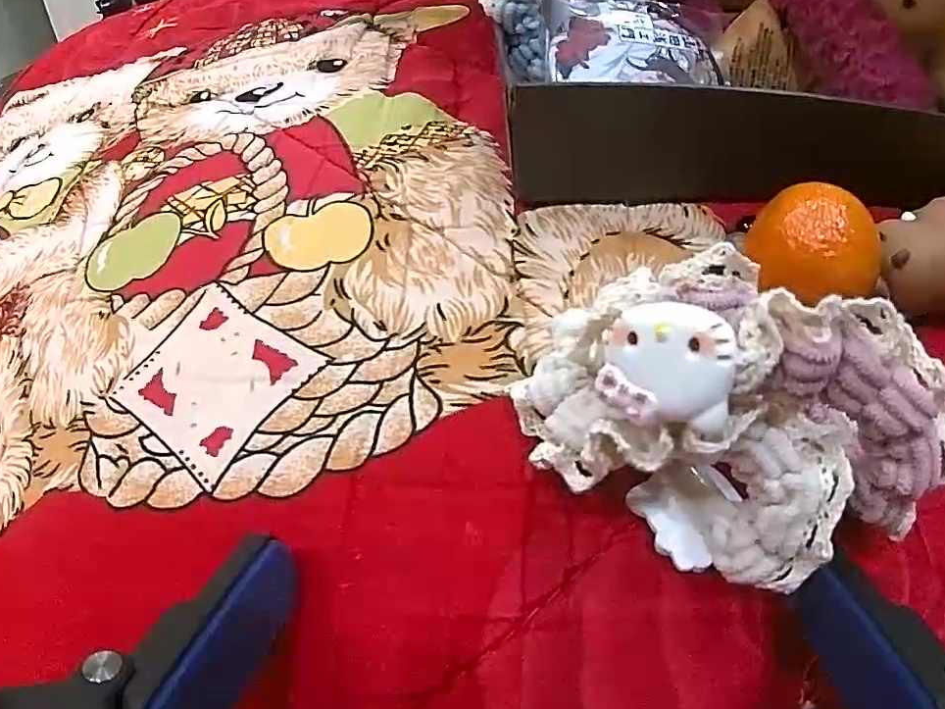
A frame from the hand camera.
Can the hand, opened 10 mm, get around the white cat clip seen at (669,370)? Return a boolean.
False
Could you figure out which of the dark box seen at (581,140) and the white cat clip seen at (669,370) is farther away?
The dark box lies farther out.
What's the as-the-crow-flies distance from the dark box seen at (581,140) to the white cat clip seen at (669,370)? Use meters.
Estimated: 0.090 m.
